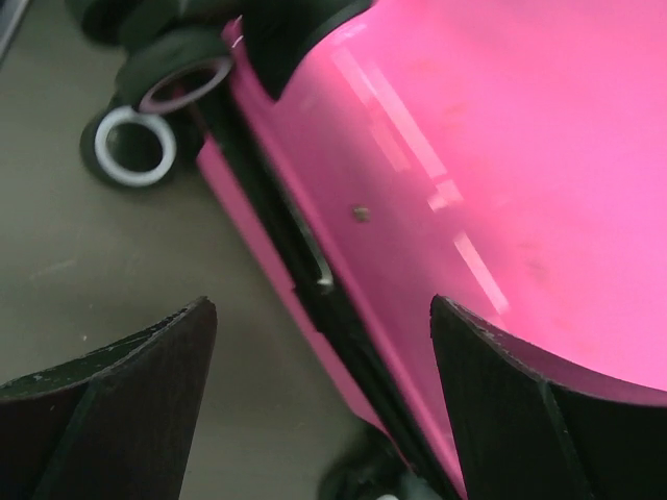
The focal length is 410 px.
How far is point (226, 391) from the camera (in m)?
0.32
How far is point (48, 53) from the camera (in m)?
0.28
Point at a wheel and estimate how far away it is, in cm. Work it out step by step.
Location: (186, 63)
Opposite edges: (123, 101), (222, 42)
Size in pixels = sqrt((222 - 123)^2 + (101 - 42)^2) = 115 px
Real size: about 5.2 cm
Depth = focal length * real size / size in pixels = 410 * 5.2 / 115 = 18.5 cm
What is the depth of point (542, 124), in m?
0.18
